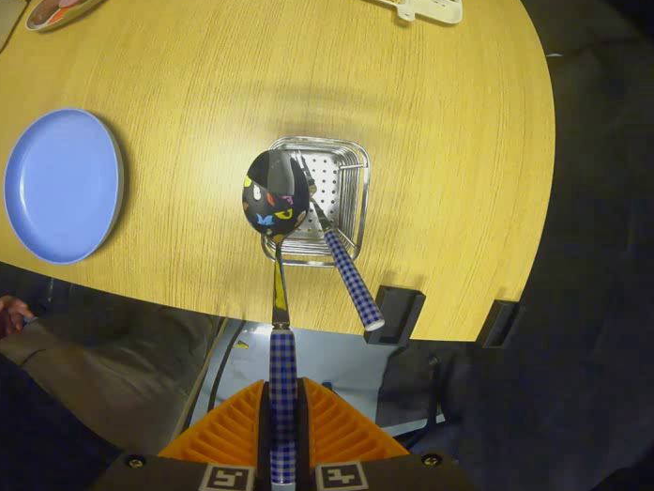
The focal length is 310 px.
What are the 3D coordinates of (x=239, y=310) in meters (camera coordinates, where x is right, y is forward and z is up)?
(-0.102, 0.346, -0.088)

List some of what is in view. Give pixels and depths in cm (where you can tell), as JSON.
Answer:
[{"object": "spoon", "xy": [276, 195], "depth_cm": 16.0}, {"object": "fork", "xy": [335, 237]}, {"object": "wooden table", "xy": [204, 83], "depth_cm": 27.2}, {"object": "blue plate", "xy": [63, 185], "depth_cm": 27.1}, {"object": "wire cutlery holder", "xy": [346, 160]}]

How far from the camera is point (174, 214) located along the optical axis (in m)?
0.310

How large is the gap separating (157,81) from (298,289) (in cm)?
32.9

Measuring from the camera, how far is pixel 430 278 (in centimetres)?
36.4

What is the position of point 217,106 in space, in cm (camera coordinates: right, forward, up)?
(-11.0, 28.2, 17.2)

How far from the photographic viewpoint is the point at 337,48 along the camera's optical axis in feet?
0.907

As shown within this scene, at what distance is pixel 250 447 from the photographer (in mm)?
75

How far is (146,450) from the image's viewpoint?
0.252 metres

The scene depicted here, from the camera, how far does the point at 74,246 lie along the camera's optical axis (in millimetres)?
281

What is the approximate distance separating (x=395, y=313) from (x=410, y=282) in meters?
0.047

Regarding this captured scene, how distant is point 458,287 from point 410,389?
120.0 cm

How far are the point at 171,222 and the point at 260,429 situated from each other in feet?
0.958

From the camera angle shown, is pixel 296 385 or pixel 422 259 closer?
pixel 296 385

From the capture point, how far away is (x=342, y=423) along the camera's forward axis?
3.71 inches

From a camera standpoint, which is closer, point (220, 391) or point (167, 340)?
point (167, 340)

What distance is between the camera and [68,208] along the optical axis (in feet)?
0.914

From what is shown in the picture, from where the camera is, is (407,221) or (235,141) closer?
(235,141)
